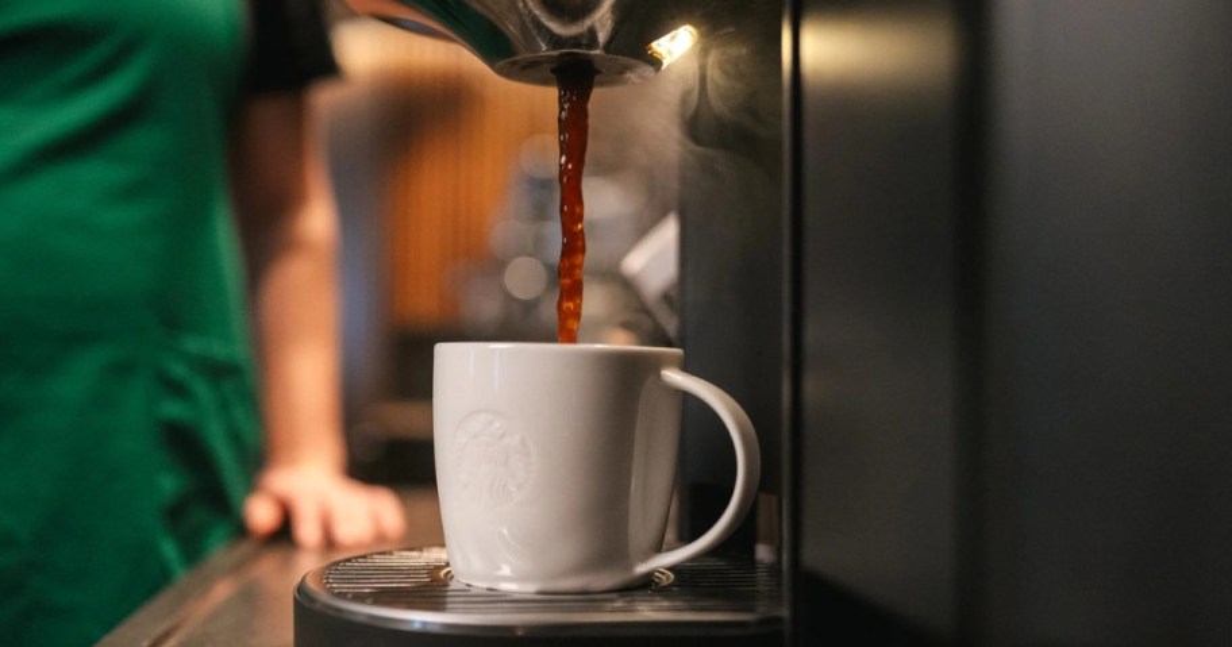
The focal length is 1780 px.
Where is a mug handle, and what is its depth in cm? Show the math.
Position in the image: (742, 469)
Endpoints: (704, 553), (726, 393)
Span in pixels = sqrt((726 - 704)^2 + (553 - 393)^2) = 162 px
True span ≈ 5.8 cm
Distance from the camera = focal length * true span / span in pixels = 1780 * 5.8 / 162 = 63.7 cm
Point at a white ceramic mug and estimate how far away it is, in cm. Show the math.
Position in the image: (570, 463)
Endpoints: (438, 458), (759, 469)
Span in pixels = sqrt((759 - 438)^2 + (469 - 458)^2) = 321 px
True span ≈ 11.6 cm
Distance from the camera = focal length * true span / span in pixels = 1780 * 11.6 / 321 = 64.3 cm
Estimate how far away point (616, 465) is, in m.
0.640
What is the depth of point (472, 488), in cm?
65.0
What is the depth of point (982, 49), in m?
0.574
